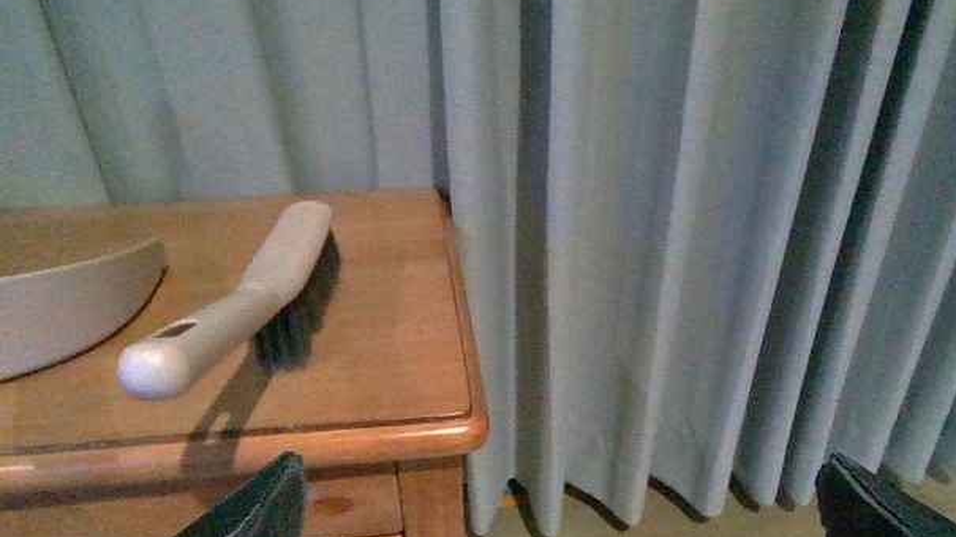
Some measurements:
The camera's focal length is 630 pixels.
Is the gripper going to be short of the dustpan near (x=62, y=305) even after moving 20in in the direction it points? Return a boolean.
False

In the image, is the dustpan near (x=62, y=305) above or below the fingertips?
Above

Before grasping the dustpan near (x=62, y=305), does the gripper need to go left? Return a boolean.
True

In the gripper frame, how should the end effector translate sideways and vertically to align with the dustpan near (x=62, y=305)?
Left 10.5in; down 3.8in

